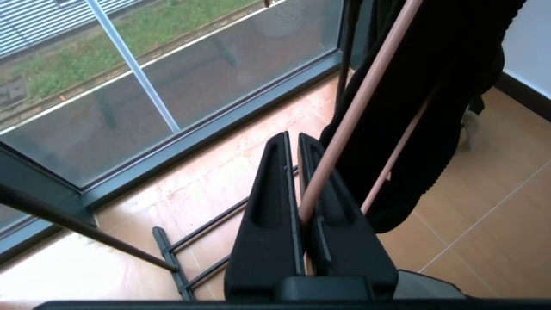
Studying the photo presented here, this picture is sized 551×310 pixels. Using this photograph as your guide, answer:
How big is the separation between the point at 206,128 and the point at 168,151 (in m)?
0.205

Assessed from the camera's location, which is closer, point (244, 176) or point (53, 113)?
point (53, 113)

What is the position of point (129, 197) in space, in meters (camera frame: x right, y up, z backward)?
(-0.653, -0.192, -1.275)

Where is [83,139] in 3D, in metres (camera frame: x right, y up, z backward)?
(-0.721, 0.062, -1.066)

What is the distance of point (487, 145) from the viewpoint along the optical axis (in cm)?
130.2

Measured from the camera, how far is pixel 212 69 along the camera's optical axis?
119.3 centimetres

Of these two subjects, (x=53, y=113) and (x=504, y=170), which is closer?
(x=53, y=113)

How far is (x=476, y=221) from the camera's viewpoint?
1.122m

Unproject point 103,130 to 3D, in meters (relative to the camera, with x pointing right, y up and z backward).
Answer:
(-0.659, 0.097, -1.089)

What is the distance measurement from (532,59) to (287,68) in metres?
1.109

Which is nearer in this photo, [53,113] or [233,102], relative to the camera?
[53,113]

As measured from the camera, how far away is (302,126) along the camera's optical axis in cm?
140.3

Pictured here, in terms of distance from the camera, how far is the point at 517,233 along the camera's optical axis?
108.4 cm

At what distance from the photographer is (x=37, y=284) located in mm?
1097

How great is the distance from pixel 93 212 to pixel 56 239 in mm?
178

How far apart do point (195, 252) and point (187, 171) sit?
38.5 cm

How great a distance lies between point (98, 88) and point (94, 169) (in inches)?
16.17

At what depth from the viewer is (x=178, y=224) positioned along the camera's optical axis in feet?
3.882

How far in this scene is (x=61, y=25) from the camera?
759 millimetres

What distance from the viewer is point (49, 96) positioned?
0.878 meters

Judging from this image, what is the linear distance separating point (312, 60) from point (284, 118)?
37.5 centimetres
